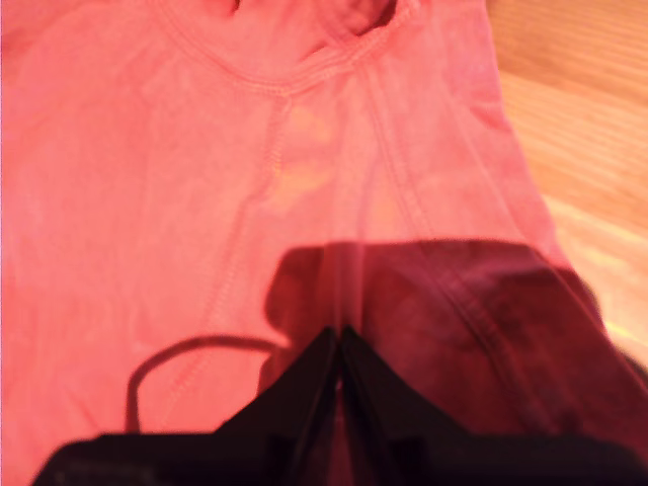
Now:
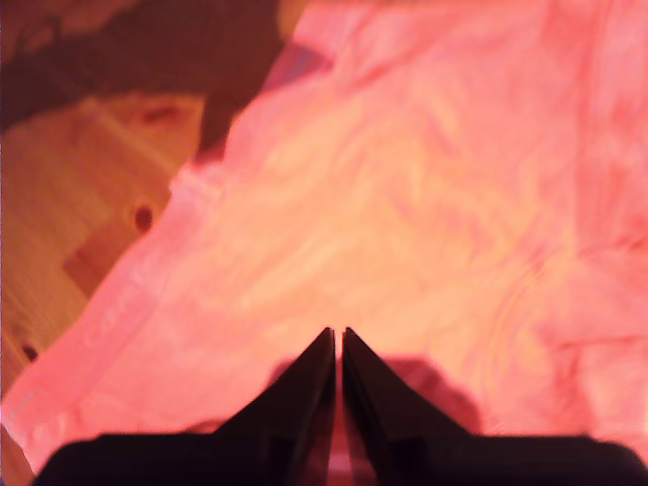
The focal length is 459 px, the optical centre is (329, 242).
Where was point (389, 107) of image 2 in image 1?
out of view
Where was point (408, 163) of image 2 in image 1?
out of view
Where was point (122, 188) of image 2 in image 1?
out of view
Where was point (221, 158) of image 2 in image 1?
out of view
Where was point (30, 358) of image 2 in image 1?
out of view
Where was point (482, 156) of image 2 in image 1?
out of view
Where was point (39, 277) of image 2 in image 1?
out of view
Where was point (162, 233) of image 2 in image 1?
out of view
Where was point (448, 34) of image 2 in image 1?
out of view
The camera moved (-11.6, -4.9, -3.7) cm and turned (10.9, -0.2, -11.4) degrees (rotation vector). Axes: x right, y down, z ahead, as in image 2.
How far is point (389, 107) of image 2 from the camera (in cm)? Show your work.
Same point in image 1: out of view, so can't triangulate
Estimated depth ≈ 28.3 cm
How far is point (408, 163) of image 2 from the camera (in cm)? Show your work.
Same point in image 1: out of view, so can't triangulate
Estimated depth ≈ 26.2 cm
